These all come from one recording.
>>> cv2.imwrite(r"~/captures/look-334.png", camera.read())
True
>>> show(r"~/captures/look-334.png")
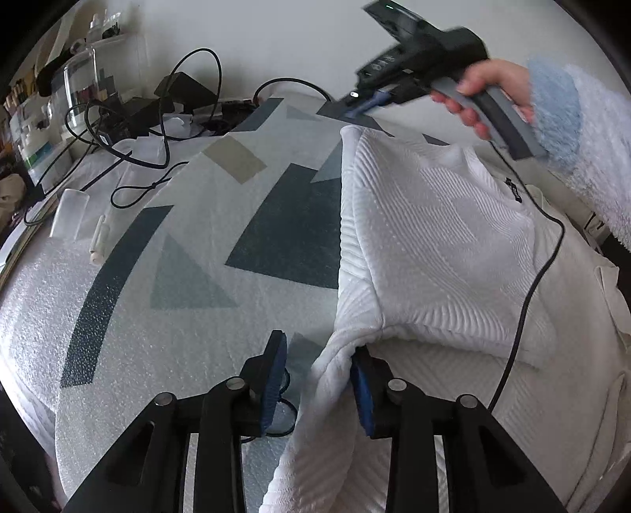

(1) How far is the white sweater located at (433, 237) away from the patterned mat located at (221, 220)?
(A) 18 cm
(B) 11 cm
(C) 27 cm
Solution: A
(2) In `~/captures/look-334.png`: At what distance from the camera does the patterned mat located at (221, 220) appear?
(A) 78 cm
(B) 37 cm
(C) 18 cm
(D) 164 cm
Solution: C
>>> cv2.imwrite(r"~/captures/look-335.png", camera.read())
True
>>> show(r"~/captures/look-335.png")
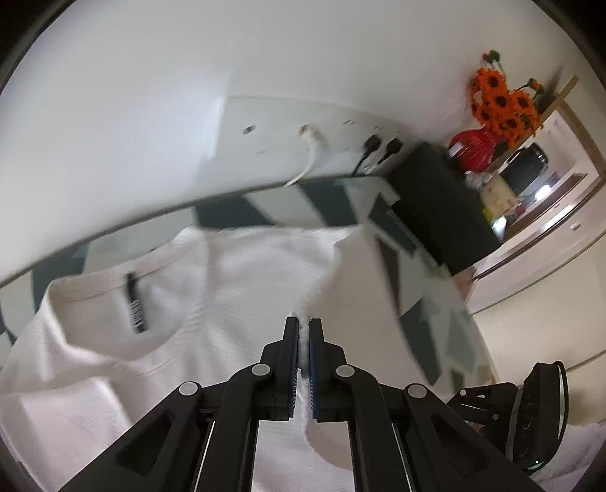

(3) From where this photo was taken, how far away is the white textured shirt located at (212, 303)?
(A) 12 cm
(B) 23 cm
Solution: B
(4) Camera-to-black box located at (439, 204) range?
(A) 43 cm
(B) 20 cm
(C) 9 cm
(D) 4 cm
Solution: A
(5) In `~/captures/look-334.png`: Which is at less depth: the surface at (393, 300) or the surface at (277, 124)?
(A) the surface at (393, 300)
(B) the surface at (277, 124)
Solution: A
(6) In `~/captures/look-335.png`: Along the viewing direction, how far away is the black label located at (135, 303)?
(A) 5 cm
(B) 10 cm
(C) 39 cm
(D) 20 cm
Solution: D
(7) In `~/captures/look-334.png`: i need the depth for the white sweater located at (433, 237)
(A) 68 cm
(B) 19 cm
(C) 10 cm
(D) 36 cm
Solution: B
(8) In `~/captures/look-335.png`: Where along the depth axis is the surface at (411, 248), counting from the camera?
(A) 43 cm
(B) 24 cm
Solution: A
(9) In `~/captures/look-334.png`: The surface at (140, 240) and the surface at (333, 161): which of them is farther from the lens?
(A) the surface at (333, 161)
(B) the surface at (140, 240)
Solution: A
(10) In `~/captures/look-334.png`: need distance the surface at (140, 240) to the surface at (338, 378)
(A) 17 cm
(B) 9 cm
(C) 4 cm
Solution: A
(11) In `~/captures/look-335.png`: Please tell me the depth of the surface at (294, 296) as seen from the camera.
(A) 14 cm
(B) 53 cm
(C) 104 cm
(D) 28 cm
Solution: D
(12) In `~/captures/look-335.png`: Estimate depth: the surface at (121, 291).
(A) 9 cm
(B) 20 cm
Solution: B
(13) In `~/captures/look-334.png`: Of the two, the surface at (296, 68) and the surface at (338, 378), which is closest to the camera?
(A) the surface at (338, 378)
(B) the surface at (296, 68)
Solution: A
